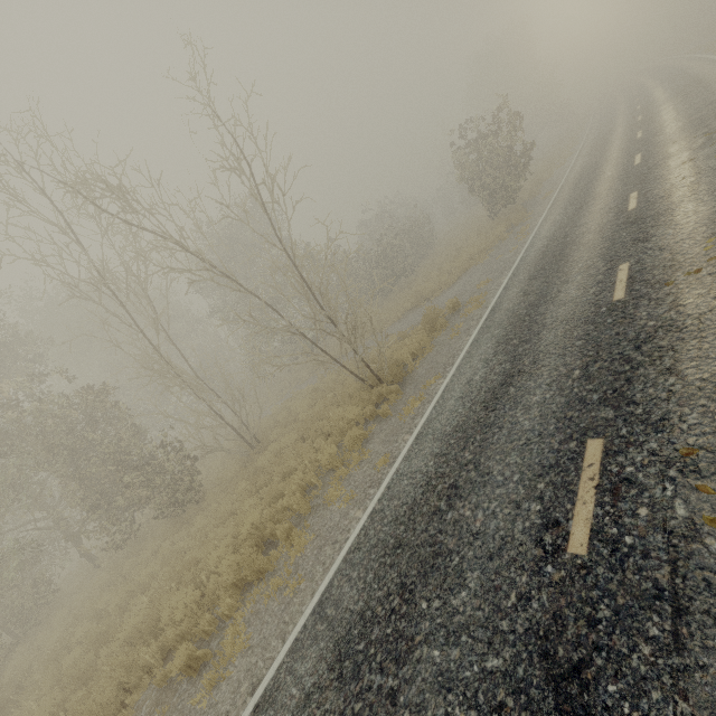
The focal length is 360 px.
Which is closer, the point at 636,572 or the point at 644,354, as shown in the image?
the point at 636,572

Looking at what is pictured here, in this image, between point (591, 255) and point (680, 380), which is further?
point (591, 255)

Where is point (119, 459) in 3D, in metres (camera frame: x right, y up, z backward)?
(-9.15, -3.88, -13.72)

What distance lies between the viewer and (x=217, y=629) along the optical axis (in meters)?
6.74

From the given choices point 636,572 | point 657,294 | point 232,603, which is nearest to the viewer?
point 636,572

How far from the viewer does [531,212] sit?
1883 cm

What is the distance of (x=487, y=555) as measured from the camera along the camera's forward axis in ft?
13.2

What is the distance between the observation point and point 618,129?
2111 centimetres

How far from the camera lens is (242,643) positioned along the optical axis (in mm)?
5840

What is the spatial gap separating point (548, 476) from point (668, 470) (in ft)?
3.80

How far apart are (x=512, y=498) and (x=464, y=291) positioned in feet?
38.4

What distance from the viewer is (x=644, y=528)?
322 centimetres

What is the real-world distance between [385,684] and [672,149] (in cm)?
1605

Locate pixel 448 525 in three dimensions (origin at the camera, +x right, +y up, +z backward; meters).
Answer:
(1.20, -2.23, -4.78)

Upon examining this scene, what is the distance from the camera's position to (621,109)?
27.4 meters

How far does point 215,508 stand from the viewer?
1250 centimetres

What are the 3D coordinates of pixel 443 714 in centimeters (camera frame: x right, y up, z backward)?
(73, -305, -306)

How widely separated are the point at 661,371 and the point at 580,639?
336 centimetres

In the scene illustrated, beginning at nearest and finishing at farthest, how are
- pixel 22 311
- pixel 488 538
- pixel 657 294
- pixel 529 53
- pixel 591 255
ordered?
pixel 488 538 → pixel 657 294 → pixel 591 255 → pixel 22 311 → pixel 529 53

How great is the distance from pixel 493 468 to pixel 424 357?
262 inches

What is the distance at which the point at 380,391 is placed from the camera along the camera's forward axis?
10352 millimetres

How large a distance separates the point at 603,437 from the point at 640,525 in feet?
3.98

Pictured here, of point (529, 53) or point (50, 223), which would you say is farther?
point (529, 53)
